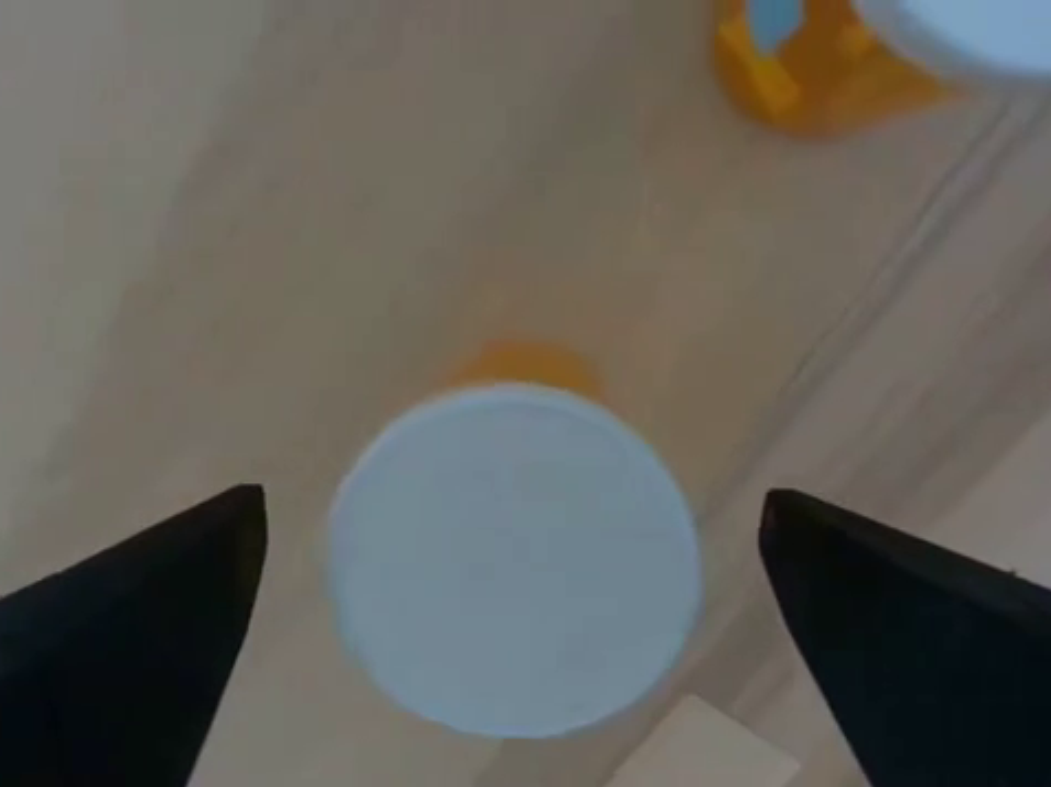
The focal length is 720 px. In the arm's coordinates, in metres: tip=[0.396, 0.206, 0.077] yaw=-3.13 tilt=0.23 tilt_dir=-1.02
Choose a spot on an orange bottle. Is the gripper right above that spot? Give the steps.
Orange bottle: at (513, 548)
Going straight down, the gripper lands at: (530, 527)
Gap right in the image ~ -0.001 m
Gap up in the image ~ 0.008 m (measured in the arm's xy plane; from this camera angle, the point appears below the landing spot)
Image right, in the arm's axes = (cos(yaw), sin(yaw)) = (cos(-3.13), sin(-3.13)) = (-1.000, -0.012)
Image up, in the arm's axes = (-sin(yaw), cos(yaw)) = (0.012, -1.000)
Move = gap right * image right + gap up * image up = -0.001 * (-1.000, -0.012) + 0.008 * (0.012, -1.000) = (0.001, -0.008) m
New position = tip + move = (0.396, 0.206) + (0.001, -0.008) = (0.397, 0.198) m
Length of the move = sqrt(0.001**2 + (-0.008)**2) = 0.008 m
Lined up (within 0.02 m)? 0.008 < 0.02, so yes
